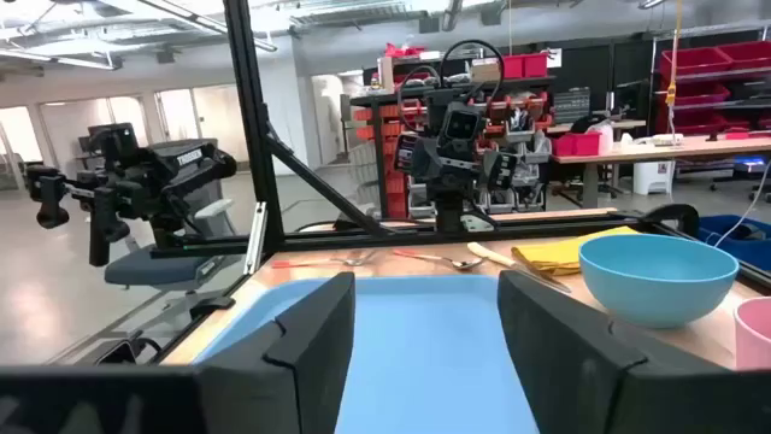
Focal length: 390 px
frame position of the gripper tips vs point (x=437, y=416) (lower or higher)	higher
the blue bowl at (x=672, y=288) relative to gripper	right 0.261 meters; down 0.137 meters; forward 0.226 meters
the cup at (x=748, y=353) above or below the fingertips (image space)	below
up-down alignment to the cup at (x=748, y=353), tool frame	down 0.111 meters
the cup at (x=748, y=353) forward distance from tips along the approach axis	0.104 meters
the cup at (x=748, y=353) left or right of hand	right
